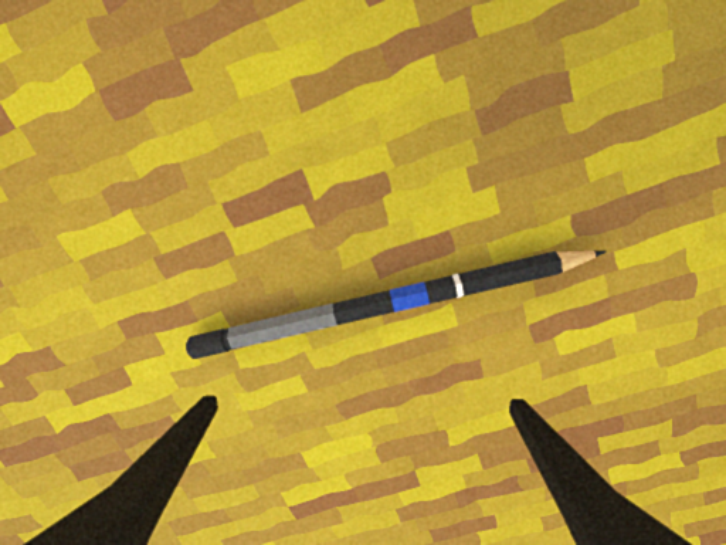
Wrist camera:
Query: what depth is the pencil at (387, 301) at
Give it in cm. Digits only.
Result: 12.7
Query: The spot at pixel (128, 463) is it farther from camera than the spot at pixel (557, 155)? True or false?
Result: True
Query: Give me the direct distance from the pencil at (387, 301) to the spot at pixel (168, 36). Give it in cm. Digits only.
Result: 10.5
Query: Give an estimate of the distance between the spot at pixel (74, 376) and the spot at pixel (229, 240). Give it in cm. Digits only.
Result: 8.7
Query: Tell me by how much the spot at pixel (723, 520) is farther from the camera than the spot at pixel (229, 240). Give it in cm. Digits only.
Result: 3.7
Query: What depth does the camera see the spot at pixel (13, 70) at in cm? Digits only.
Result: 11.4
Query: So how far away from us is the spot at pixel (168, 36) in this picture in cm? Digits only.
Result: 11.1
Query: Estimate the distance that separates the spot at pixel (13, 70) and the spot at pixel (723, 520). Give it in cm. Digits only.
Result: 32.2
